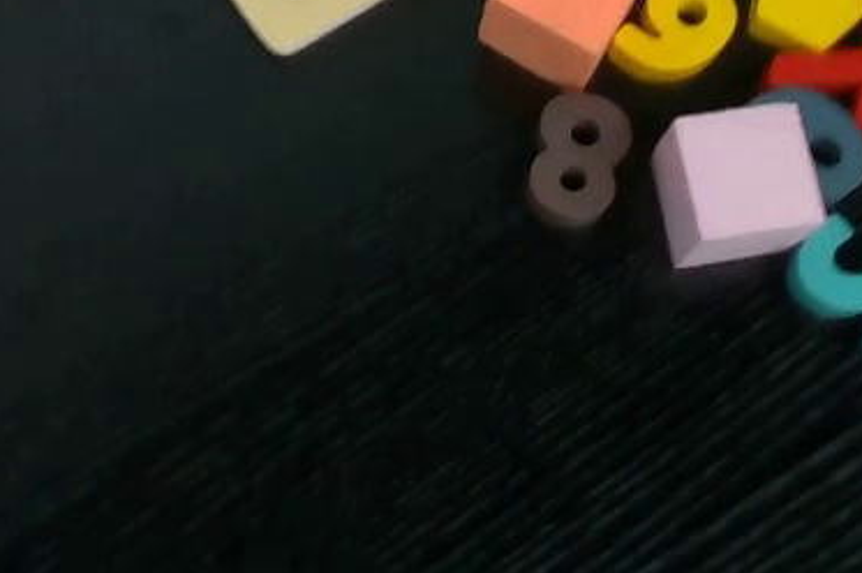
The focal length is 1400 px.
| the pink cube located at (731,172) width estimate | 46 millimeters. |
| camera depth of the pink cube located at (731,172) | 395 millimeters. |
